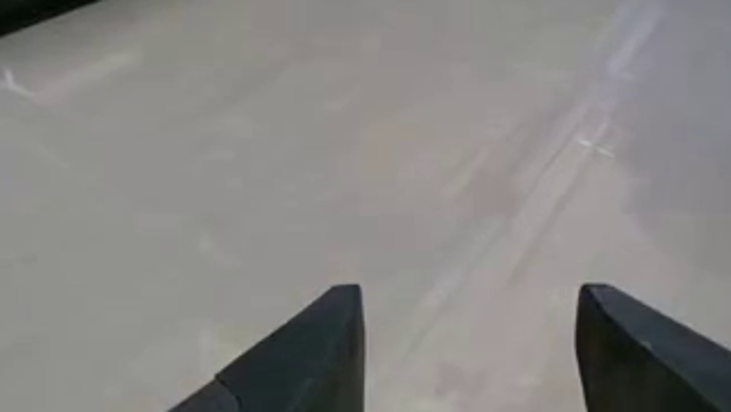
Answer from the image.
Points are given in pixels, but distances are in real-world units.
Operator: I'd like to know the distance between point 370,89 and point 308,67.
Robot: about 3 cm
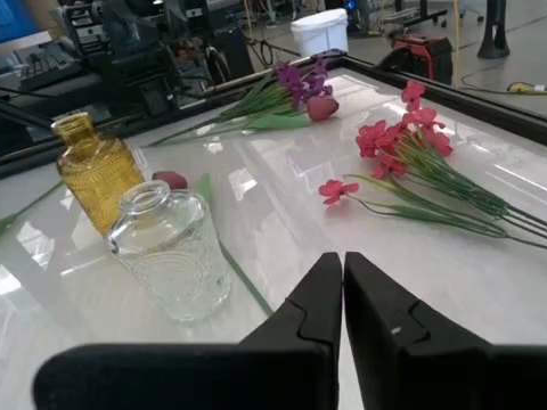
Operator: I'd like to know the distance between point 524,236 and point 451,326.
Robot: about 24 cm
